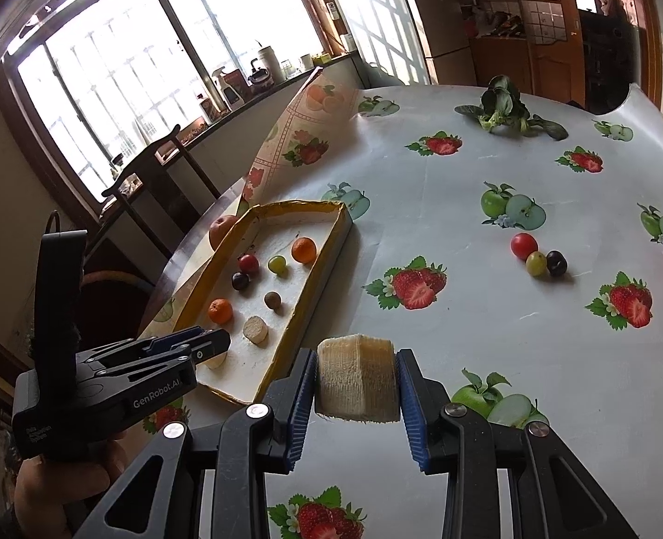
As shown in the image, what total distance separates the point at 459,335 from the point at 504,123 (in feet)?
1.349

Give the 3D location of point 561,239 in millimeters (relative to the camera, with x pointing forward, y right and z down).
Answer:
(260, 273, -40)

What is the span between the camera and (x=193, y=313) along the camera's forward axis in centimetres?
38.7

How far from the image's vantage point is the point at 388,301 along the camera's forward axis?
1.019ft

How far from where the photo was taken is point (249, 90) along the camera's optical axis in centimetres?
129.0

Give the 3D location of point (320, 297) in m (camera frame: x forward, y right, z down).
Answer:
(0.351, -0.014, 0.035)

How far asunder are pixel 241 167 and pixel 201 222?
2.431 feet

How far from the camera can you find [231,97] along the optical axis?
48.29 inches

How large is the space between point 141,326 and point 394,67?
5.817ft

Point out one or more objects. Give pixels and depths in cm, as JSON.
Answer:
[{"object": "tray", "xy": [321, 269], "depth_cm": 34.1}, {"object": "pale cut chunk", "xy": [356, 383], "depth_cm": 10.0}]

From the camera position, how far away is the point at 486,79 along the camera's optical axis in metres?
1.495

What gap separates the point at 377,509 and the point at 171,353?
7.63 inches

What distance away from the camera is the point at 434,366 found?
23.9 centimetres

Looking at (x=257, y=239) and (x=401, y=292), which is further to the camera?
(x=257, y=239)

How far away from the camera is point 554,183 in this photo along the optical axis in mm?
305

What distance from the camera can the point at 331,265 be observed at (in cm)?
36.6

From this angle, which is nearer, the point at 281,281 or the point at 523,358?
the point at 523,358

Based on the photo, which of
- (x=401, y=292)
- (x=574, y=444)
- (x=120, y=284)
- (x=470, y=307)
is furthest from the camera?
(x=120, y=284)
